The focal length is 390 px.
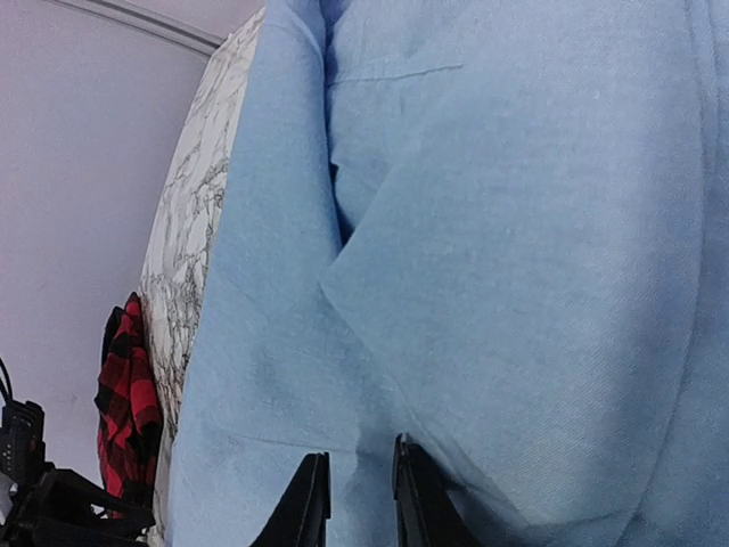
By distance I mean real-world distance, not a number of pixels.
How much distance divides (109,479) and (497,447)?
0.436 m

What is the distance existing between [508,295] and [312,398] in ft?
0.265

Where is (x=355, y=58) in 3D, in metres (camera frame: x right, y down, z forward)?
(0.000, -0.097, 0.163)

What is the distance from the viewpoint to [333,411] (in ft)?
0.414

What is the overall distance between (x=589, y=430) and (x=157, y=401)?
13.87 inches

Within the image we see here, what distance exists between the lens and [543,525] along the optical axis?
0.067 metres

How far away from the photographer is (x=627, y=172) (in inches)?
2.72

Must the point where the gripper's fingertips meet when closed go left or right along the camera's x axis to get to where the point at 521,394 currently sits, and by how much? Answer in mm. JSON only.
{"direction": "right", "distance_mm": 36}

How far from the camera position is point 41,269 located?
1.481 feet

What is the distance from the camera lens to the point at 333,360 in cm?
13.2

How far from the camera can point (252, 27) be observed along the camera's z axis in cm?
34.5

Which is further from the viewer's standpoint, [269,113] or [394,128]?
[269,113]

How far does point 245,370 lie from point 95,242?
0.476m

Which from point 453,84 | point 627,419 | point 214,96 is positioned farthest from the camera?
point 214,96

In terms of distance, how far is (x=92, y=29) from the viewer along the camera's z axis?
16.82 inches

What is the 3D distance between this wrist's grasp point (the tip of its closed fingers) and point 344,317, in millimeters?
53

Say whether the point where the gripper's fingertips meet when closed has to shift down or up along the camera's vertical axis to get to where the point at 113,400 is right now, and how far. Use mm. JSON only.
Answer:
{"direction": "down", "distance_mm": 76}

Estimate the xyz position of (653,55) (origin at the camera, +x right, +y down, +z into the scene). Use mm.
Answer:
(71, -51, 64)

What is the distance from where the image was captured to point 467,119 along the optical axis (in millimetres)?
107

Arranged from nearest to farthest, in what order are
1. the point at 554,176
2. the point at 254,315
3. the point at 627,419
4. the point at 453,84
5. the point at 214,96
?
the point at 627,419, the point at 554,176, the point at 453,84, the point at 254,315, the point at 214,96

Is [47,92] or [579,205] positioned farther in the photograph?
[47,92]

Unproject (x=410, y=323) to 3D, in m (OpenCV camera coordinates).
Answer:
(0.016, 0.015, 0.110)

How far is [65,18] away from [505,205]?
0.673 meters

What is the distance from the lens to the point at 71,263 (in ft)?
1.565

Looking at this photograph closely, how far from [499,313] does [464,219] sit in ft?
0.091

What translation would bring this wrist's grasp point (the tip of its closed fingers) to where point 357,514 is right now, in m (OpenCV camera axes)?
(-0.001, 0.025, 0.013)

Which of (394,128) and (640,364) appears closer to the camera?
(640,364)
